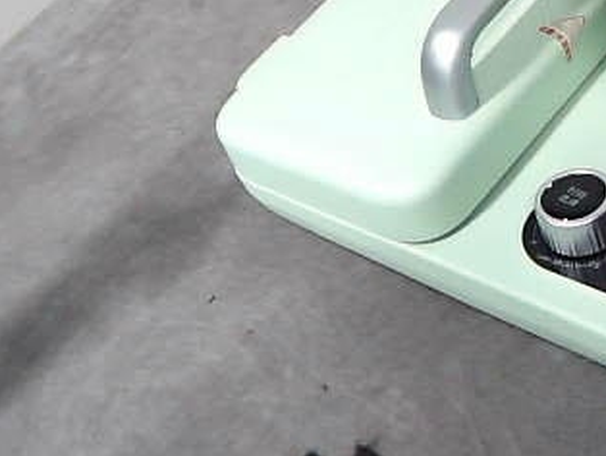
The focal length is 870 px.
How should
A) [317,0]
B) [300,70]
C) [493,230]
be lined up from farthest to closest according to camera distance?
[317,0]
[300,70]
[493,230]

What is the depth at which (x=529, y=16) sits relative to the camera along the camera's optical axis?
40.6cm

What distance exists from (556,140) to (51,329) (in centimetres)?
33.3

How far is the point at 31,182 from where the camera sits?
2.245 ft

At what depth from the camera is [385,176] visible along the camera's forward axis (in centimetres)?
39.6

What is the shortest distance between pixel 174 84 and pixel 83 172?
102mm

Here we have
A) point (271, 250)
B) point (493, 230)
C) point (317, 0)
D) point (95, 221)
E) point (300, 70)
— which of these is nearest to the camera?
point (493, 230)

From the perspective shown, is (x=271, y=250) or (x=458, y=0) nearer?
(x=458, y=0)

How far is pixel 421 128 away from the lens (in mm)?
403

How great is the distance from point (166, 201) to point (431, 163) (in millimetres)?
259

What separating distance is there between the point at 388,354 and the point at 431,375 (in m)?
0.028

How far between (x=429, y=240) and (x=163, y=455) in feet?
0.590

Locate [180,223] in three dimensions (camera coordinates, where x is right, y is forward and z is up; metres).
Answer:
(-0.080, 0.576, 0.003)

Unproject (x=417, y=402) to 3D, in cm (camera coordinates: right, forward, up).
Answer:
(5.4, 40.7, -8.3)

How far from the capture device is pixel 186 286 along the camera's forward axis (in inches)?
20.91

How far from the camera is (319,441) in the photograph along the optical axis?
41.6 cm

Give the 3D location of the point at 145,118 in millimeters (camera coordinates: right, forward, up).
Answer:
(-121, 679, 84)

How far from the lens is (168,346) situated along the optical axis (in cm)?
50.2

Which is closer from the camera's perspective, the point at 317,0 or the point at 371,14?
the point at 371,14

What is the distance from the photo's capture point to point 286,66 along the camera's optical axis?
0.486 metres

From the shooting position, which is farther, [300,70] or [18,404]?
[18,404]

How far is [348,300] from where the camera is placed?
47.0cm

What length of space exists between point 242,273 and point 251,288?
0.016 metres
